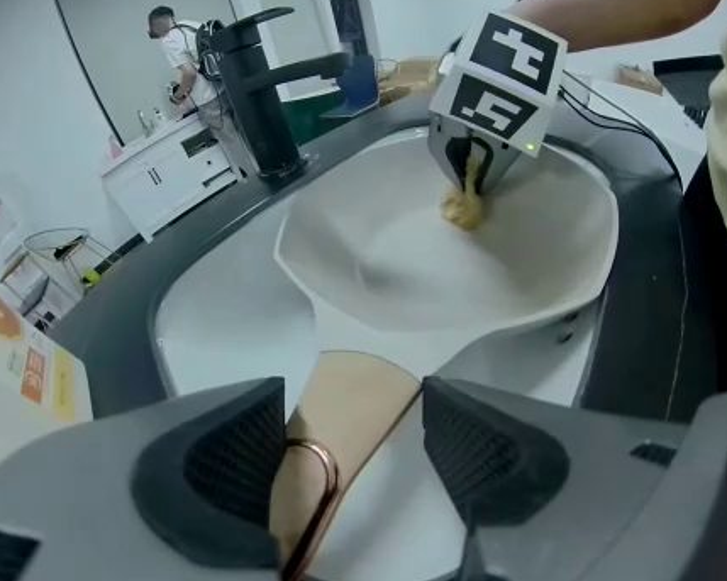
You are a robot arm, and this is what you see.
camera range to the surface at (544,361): 13 centimeters
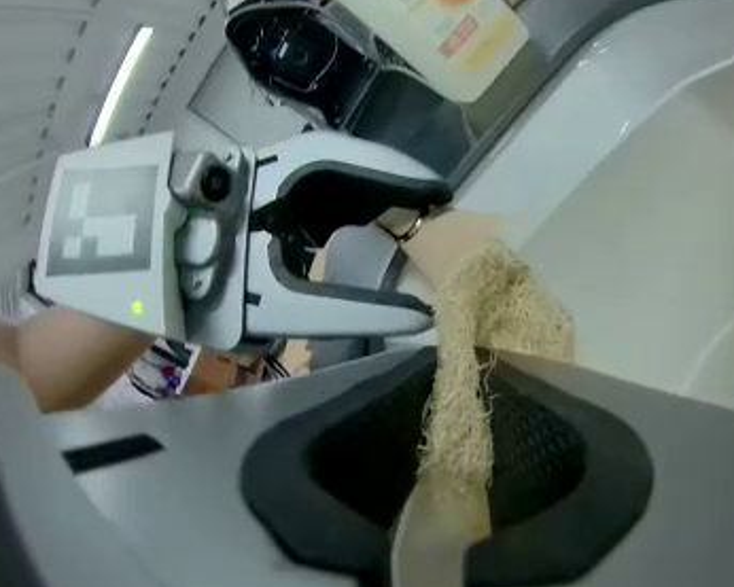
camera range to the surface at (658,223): 10 centimeters
